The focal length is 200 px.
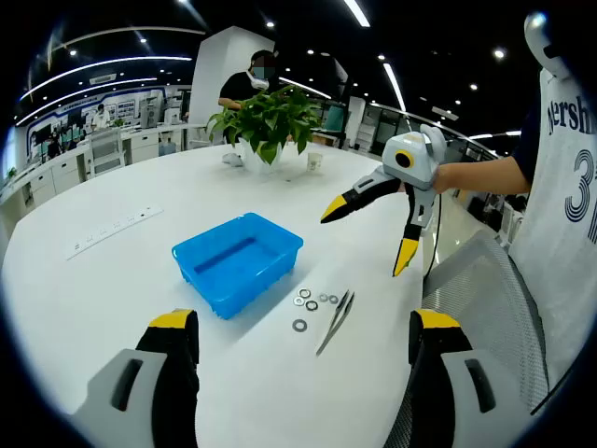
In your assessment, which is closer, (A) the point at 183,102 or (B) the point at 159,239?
(B) the point at 159,239

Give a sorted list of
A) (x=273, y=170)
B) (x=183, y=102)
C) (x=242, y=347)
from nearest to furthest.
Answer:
(x=242, y=347), (x=273, y=170), (x=183, y=102)

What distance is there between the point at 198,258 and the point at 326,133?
5.831ft

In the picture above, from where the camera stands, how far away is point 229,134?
24.61 inches

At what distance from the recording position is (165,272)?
0.841ft

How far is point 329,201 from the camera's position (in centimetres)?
60.4

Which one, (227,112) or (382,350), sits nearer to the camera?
(382,350)

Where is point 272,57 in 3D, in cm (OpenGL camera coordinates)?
(-23.9, 135.5, -114.8)

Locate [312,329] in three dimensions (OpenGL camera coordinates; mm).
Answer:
(12, -136, -231)

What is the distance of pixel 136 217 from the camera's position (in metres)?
0.35

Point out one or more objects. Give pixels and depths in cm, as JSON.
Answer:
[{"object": "washers", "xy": [309, 304], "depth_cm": 26.8}]

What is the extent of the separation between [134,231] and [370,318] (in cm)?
48.0

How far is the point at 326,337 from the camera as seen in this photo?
0.734ft

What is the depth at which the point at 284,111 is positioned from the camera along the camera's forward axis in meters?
0.54

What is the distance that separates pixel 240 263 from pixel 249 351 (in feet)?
0.50

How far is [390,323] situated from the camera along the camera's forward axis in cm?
25.1

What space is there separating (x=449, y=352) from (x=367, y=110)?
272.13 inches

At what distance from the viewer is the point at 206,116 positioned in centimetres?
283.0
